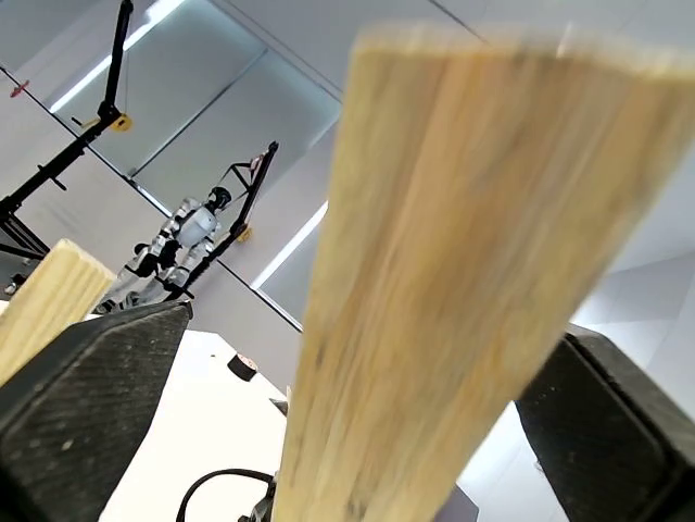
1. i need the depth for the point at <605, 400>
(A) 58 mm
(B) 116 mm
(A)
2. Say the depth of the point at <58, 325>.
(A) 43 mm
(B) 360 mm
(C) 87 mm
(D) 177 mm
(D)
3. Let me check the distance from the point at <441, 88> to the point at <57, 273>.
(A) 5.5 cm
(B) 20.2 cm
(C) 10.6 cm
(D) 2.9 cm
(B)
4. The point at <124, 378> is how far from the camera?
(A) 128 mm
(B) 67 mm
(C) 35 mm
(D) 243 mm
(B)
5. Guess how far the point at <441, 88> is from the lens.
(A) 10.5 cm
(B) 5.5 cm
(B)
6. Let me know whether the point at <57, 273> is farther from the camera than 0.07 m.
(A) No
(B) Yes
(B)
